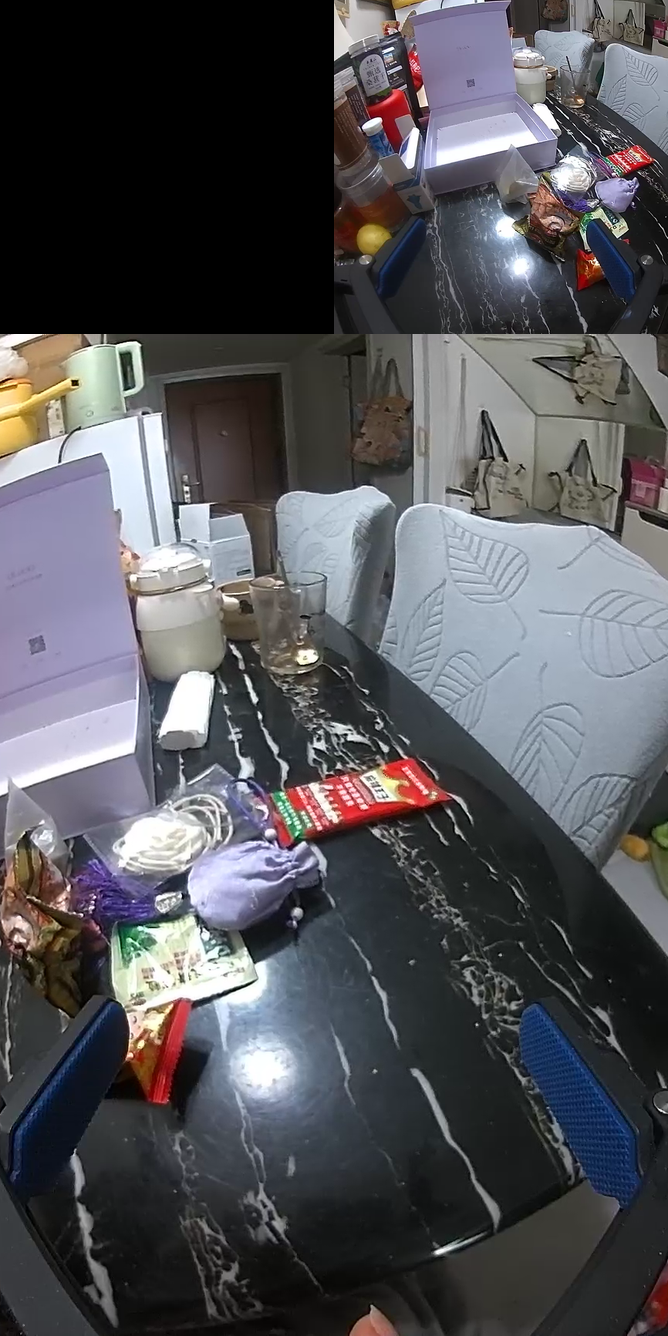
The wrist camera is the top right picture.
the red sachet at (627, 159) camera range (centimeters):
31.9
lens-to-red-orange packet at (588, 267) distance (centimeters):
18.5
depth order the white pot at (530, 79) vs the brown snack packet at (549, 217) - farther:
white pot
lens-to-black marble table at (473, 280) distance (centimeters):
20.7
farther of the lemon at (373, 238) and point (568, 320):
lemon at (373, 238)
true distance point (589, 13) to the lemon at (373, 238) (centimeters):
241.1
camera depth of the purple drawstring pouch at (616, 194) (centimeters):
24.0
